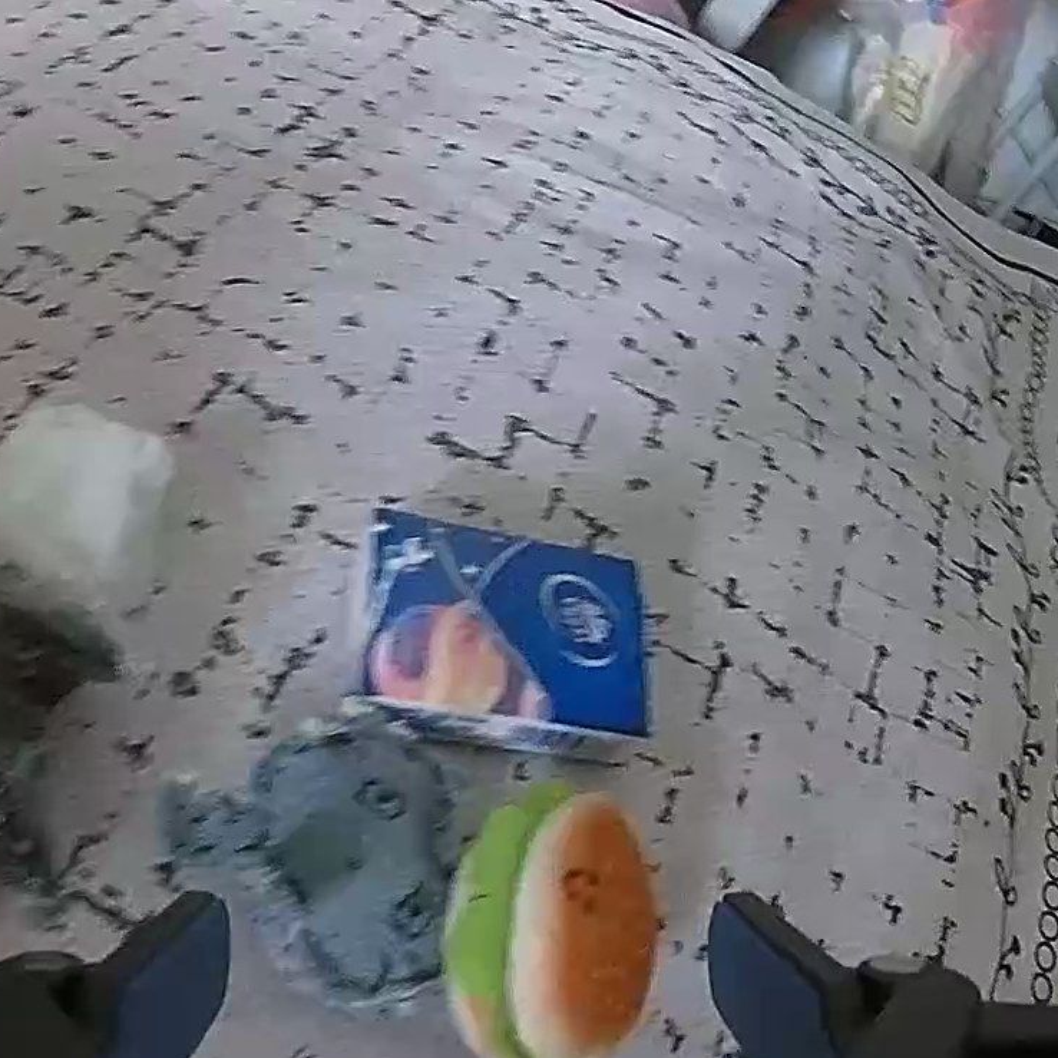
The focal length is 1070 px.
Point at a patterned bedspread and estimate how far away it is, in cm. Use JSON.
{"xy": [257, 162], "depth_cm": 35.4}
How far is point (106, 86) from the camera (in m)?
0.356
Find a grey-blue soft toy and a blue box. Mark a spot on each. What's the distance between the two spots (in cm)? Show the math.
Grey-blue soft toy: at (337, 829), depth ~ 21.1 cm
Blue box: at (503, 641), depth ~ 24.7 cm
Gap across the image ~ 5.1 cm
Depth gap = 24.7 - 21.1 = 3.6 cm
Total distance = sqrt(gap across the image**2 + depth gap**2) = sqrt(5.1**2 + 3.6**2) = 6.2 cm
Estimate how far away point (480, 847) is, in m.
0.207
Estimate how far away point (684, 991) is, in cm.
24.5
